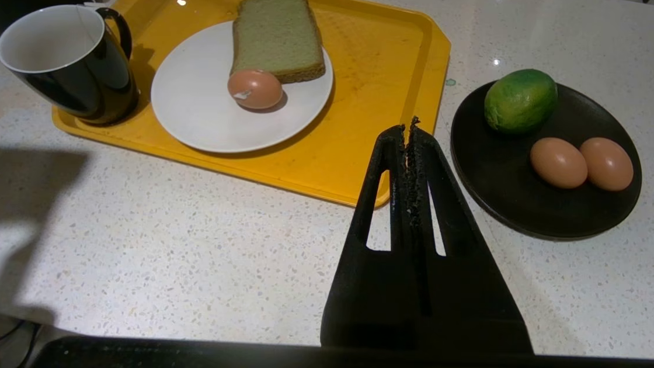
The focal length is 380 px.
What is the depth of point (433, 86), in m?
0.43
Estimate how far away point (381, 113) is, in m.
0.44
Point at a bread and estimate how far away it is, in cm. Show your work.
Location: (275, 28)
Opposite edges: (233, 37), (320, 37)
Size in pixels = 320 - 233 = 87 px
True size ≈ 10.4 cm
Depth = focal length · true size / size in pixels = 380 · 10.4 / 87 = 45.4 cm
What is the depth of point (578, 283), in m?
0.35
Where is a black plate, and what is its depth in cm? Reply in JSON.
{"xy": [550, 212], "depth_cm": 37.6}
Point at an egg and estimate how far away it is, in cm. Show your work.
Location: (607, 158)
Opposite edges: (600, 138), (615, 190)
Size in pixels = √((615 - 600)² + (190 - 138)²) = 54 px
True size ≈ 5.4 cm
Depth = focal length · true size / size in pixels = 380 · 5.4 / 54 = 38.0 cm
